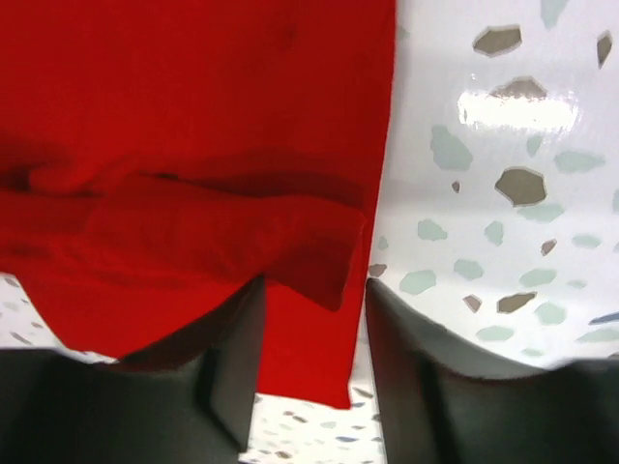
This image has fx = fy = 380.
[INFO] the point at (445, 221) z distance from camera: 170 mm.
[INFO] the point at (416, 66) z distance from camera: 130 mm.
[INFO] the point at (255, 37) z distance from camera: 130 mm.
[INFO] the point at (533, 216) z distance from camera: 159 mm.
